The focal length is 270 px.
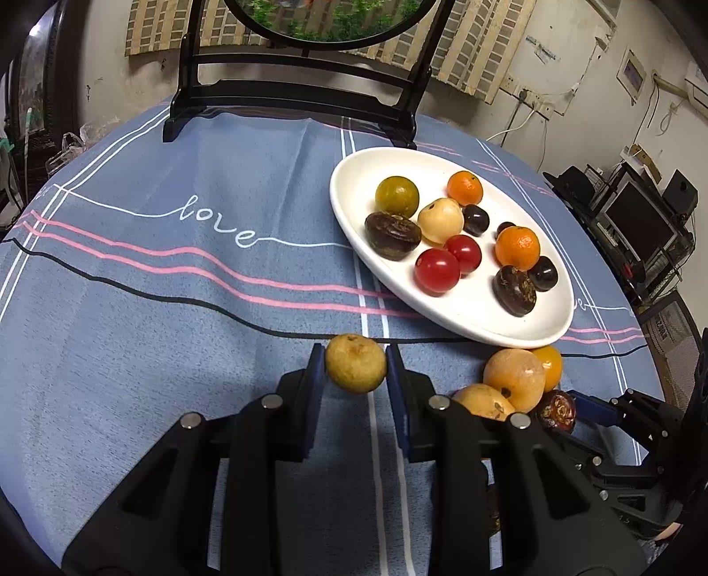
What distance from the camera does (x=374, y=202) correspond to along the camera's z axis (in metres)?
0.240

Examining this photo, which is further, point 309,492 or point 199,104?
point 199,104

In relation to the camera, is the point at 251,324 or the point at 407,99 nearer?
the point at 251,324

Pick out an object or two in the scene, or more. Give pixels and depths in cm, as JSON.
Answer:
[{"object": "small yellow-green fruit", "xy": [355, 363], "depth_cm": 10.9}]

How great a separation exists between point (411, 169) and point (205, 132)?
264 millimetres

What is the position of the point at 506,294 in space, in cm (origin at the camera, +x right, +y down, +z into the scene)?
(12.2, 1.1, 19.3)

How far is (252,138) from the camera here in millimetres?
279

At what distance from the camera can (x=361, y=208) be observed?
228 mm

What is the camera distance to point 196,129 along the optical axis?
0.914ft

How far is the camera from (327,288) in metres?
0.174

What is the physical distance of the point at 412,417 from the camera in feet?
0.242

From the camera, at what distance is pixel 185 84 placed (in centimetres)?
24.8

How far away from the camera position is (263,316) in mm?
149

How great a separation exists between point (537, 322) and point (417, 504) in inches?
6.80

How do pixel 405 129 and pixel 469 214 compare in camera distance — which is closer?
pixel 469 214

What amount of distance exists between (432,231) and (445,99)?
0.985 metres

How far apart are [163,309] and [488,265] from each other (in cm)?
25.8

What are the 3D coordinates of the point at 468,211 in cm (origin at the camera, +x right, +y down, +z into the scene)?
(11.5, -6.9, 24.9)
